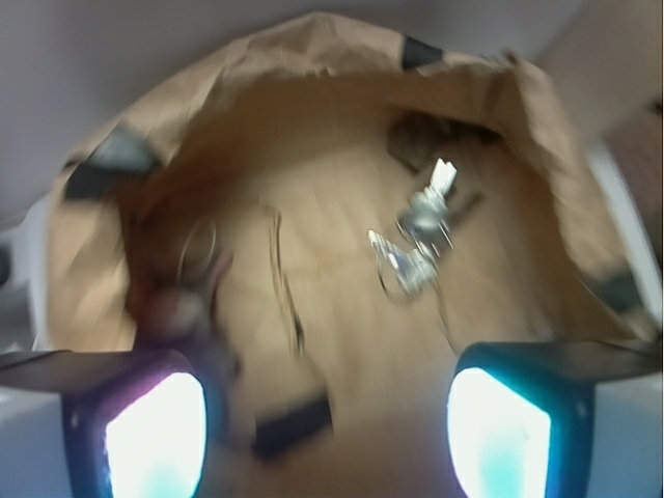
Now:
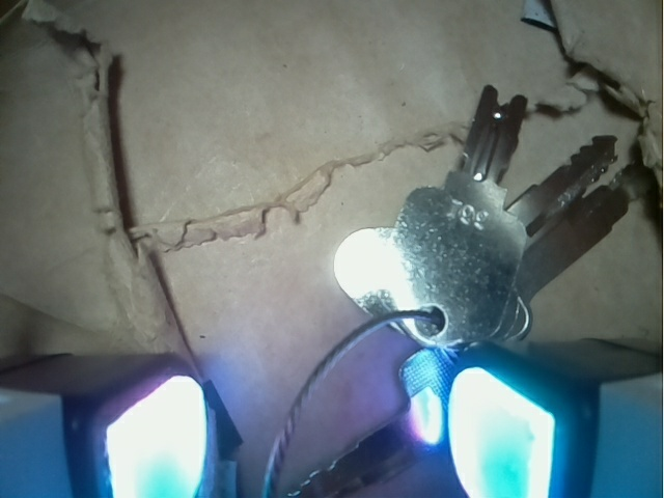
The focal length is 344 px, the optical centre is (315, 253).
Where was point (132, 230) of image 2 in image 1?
[280, 270]
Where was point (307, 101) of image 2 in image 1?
[334, 238]
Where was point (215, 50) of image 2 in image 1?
[309, 218]
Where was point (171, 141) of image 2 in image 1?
[294, 245]
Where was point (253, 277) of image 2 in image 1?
[313, 288]
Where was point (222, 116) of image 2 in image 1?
[309, 240]
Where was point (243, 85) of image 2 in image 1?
[316, 231]
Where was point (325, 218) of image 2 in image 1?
[335, 274]
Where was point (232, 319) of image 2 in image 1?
[306, 299]
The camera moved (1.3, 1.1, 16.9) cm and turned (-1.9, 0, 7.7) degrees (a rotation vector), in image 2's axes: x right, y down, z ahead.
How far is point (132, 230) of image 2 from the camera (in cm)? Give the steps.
In image 1: (280, 270)
Lens distortion: small
Corrected for the turn = (280, 270) rotated by (1.9, 0, -7.7) degrees = (282, 263)
Shift in x = 282 − 132 = 150 px
Pixels from centre = 282 − 315 = -33 px
Depth = (focal length × move right − pixels from centre × move ahead) ÷ shift = (344 × 1.3 − (-33) × 16.9) ÷ 150 = (447.2 − (-557.7)) ÷ 150 = 1004.9 ÷ 150 = 6.7 cm
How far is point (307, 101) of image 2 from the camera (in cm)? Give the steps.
In image 1: (334, 238)
Lens distortion: small
Corrected for the turn = (334, 238) rotated by (1.9, 0, -7.7) degrees = (331, 224)
Shift in y = 224 − 101 = 123 px
Pixels from centre = 224 − 253 = -29 px
Depth = (focal length × move down − pixels from centre × move ahead) ÷ shift = (344 × 1.1 − (-29) × 16.9) ÷ 123 = (378.4 − (-490.1)) ÷ 123 = 868.5 ÷ 123 = 7.1 cm
